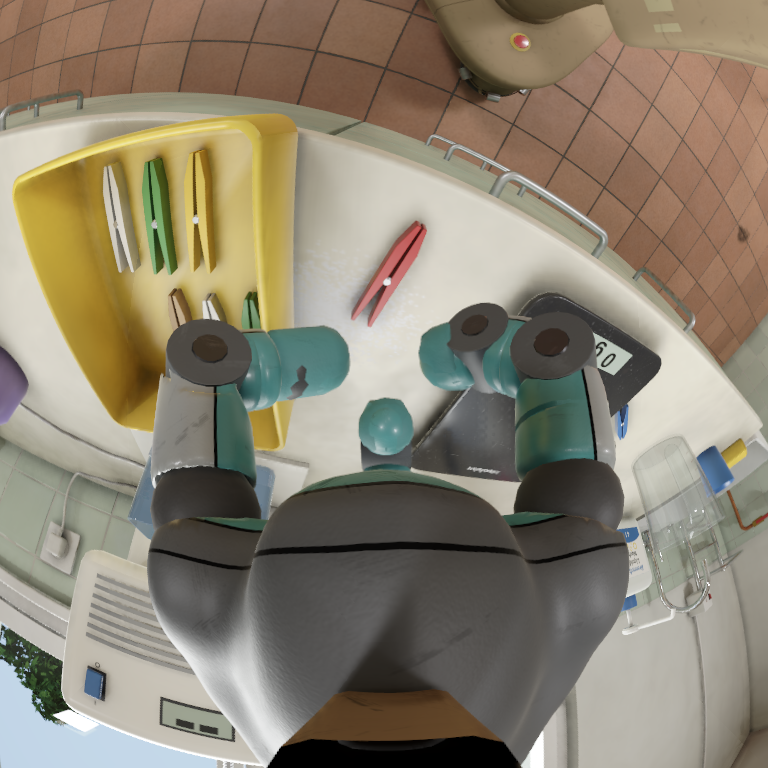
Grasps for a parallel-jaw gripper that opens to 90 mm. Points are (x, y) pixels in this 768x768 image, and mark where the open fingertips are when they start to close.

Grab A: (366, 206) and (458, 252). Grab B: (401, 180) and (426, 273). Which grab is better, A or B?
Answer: A

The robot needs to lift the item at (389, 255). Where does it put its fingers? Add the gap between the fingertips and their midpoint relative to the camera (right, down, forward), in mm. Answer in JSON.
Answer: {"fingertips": [[360, 259], [415, 286]], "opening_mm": 37, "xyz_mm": [3, -65, 183]}

